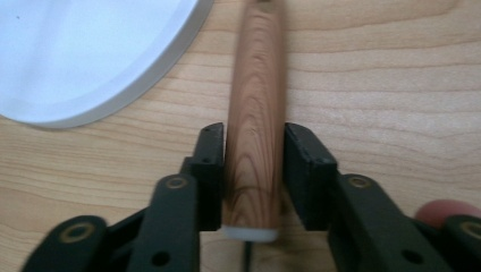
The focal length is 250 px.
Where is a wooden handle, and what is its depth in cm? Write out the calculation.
Pixel: (255, 121)
Opposite edges: (229, 112), (284, 116)
Apparent size = sqrt((284 - 229)^2 + (116 - 112)^2) = 55 px
Real size: about 2.0 cm
Distance = focal length * real size / apparent size = 250 * 2.0 / 55 = 9.1 cm
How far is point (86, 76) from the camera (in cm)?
14.2
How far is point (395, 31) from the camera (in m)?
0.11
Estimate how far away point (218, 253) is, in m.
0.11
